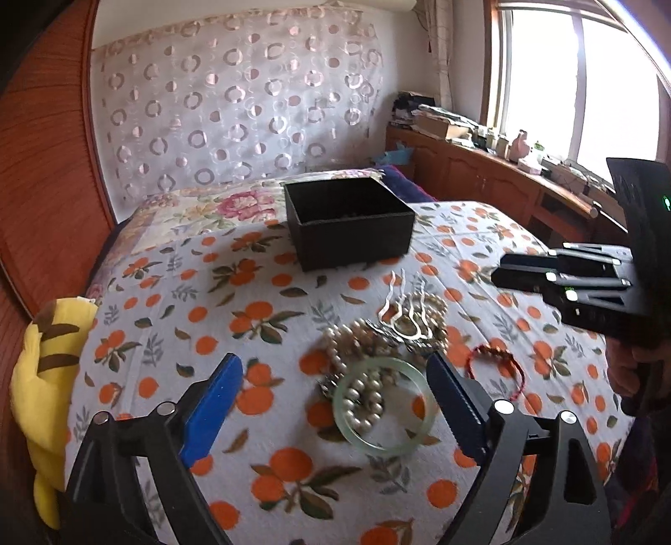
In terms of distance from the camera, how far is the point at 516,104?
1205mm

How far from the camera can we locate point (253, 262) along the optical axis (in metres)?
0.286

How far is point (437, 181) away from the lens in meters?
1.657

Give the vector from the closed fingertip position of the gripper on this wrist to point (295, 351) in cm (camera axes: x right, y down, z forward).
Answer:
(-3.1, 1.8, 6.9)

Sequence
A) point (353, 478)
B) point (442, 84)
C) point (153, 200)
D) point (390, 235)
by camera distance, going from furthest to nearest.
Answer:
1. point (442, 84)
2. point (153, 200)
3. point (390, 235)
4. point (353, 478)

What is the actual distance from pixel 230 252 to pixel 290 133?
1.905m

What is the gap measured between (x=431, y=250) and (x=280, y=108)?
1.938 metres

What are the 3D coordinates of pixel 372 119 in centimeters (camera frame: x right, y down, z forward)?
(32.3, -144.2, 188.9)

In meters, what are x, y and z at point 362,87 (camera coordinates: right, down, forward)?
(0.224, -1.630, 1.663)

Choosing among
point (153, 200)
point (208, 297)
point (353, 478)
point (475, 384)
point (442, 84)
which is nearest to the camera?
point (475, 384)

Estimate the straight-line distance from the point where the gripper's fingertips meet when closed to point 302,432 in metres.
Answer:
0.068

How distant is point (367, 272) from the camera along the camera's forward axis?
27.6cm

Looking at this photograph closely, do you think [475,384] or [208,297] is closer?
[475,384]

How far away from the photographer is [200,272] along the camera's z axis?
0.894 ft

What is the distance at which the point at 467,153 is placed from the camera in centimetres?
131.6

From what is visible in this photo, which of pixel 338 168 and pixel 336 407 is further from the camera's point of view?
pixel 338 168

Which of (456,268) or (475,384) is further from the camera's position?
(456,268)

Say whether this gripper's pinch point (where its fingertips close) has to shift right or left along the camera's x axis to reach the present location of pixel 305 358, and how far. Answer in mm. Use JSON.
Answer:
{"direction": "left", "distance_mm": 22}

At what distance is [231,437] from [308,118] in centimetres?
215.8

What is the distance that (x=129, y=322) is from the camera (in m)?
0.209

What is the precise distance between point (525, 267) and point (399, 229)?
0.144 metres

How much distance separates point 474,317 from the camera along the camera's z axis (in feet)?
0.745

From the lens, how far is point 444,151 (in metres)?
1.496

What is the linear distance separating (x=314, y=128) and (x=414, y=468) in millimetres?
2199

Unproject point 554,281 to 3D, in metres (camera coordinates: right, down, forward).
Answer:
(0.145, -0.003, 0.124)

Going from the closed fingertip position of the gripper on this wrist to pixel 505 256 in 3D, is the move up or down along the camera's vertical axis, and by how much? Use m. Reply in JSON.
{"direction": "up", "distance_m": 0.058}

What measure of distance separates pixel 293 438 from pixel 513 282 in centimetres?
18.9
